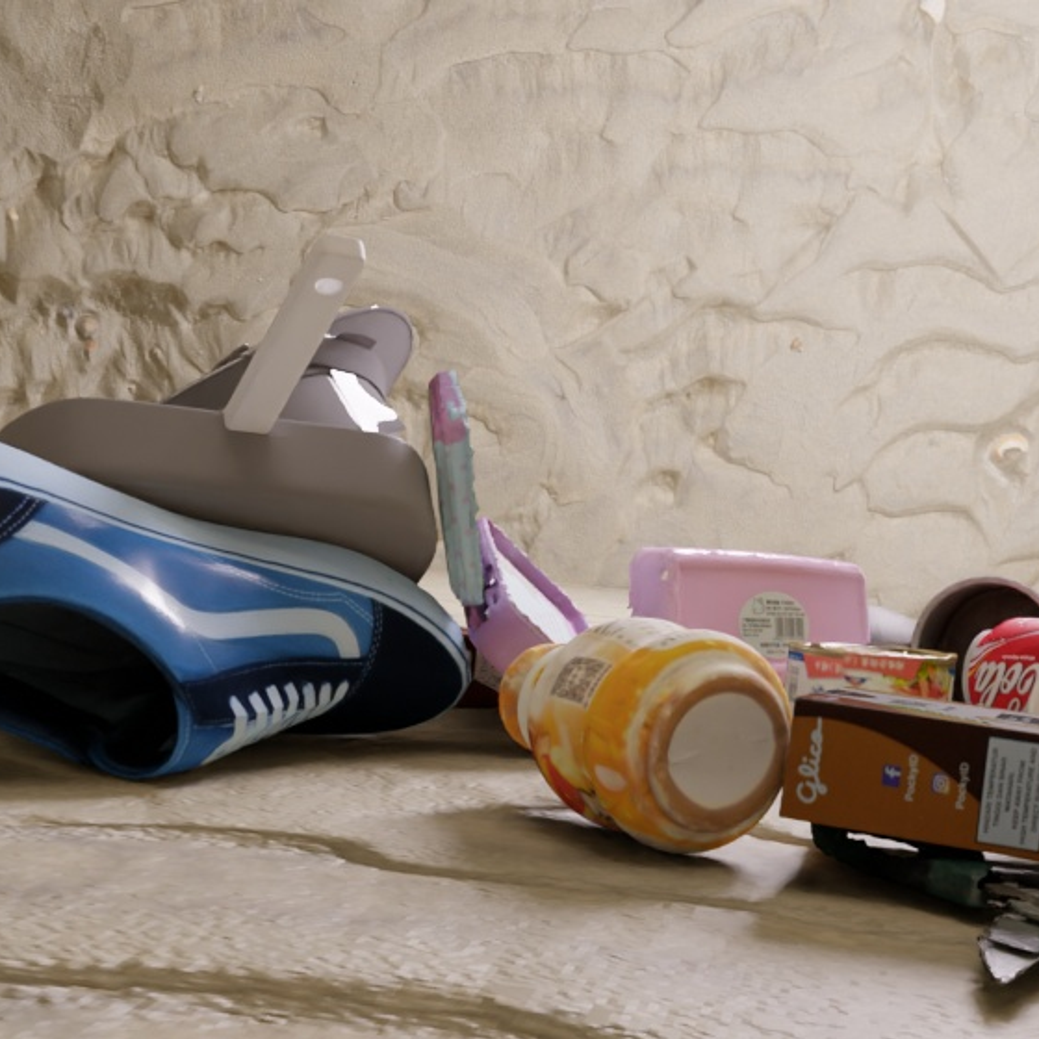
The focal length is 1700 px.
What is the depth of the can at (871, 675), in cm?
86.9
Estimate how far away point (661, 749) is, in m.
0.471
